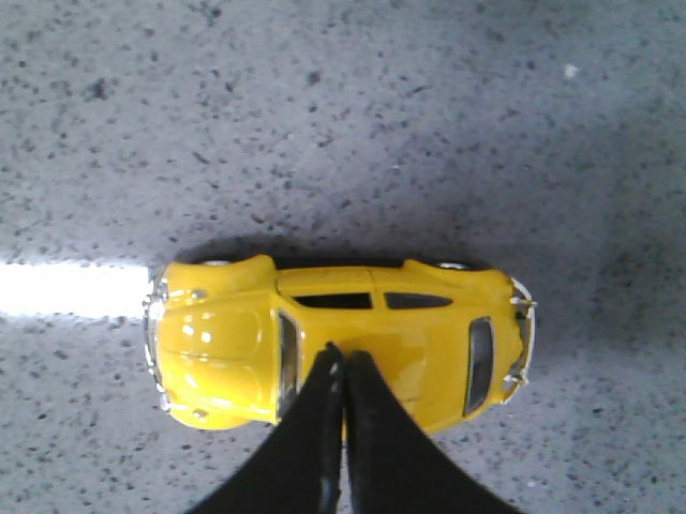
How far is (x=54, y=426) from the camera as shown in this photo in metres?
0.16

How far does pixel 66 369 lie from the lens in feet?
0.52

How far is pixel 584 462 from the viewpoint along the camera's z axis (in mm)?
182

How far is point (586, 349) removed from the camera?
0.574 feet

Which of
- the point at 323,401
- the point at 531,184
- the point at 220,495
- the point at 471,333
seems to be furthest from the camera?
the point at 531,184

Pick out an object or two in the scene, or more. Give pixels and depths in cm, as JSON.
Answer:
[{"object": "beetle", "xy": [418, 343], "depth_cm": 13.0}]

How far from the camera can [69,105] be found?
5.79 inches

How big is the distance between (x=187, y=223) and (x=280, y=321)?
48mm

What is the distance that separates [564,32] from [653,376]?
11.6cm

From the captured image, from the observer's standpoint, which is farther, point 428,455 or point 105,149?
point 105,149

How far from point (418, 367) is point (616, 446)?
0.326 feet

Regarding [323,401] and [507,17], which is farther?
[507,17]

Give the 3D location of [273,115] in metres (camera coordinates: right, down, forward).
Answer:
(-0.021, -0.038, 0.153)

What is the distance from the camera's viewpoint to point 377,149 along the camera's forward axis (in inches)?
6.19

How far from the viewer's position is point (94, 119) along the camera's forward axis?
14.8 centimetres

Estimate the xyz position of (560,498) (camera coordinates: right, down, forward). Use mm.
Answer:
(74, 88, 184)

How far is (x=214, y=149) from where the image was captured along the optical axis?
0.501 ft

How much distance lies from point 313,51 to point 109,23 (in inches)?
2.19
